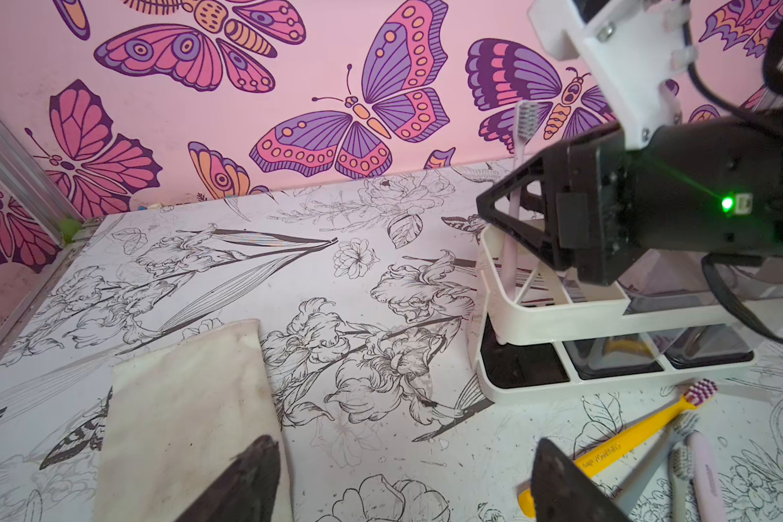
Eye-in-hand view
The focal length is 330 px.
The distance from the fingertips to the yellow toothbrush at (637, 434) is 23.8 cm.
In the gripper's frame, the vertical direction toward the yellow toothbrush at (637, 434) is down.
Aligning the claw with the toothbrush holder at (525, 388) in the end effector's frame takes 9.5 cm right and 10.6 cm down.
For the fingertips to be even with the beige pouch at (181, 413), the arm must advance 12.6 cm.
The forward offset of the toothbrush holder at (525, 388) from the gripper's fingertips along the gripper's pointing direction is 12.8 cm.
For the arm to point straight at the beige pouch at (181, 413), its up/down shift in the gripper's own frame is 13.0 cm down.
